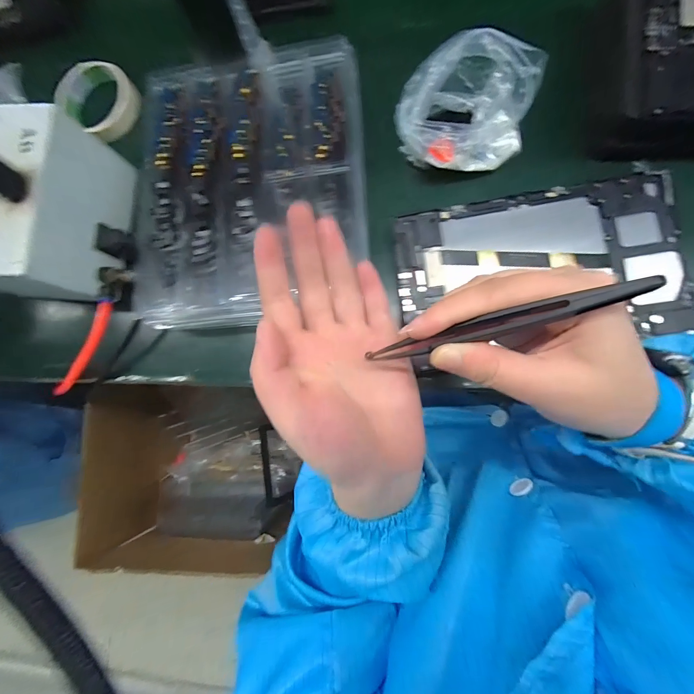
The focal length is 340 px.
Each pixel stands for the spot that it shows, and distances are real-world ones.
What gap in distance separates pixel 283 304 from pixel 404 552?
0.468ft

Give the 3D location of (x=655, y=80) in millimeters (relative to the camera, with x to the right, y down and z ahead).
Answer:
(254, -219, 281)

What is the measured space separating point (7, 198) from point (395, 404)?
0.37m

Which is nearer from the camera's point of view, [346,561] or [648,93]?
[346,561]

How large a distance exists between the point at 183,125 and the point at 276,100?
10.1 cm

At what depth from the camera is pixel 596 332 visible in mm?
134

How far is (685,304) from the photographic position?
290 mm

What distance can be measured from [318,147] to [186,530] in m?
0.80

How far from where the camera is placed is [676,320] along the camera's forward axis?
11.26 inches

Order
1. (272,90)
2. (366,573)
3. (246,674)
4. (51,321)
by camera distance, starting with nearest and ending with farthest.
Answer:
(366,573), (246,674), (272,90), (51,321)

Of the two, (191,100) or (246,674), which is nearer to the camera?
(246,674)

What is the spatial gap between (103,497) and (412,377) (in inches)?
26.48

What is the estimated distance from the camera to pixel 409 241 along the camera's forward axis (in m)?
0.33

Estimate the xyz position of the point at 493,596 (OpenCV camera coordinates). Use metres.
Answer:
(0.091, 0.156, 0.214)

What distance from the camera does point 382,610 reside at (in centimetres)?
22.4

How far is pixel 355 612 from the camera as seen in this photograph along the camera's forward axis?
22.6cm

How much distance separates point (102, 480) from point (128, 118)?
0.57 m

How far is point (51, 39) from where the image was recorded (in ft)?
1.47

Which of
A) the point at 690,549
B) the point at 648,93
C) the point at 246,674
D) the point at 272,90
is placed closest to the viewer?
the point at 690,549

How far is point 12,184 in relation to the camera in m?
0.29

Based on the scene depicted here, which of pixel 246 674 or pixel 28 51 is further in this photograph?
pixel 28 51

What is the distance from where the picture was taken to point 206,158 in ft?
1.14

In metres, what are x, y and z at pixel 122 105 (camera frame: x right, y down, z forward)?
(-0.260, -0.281, 0.397)
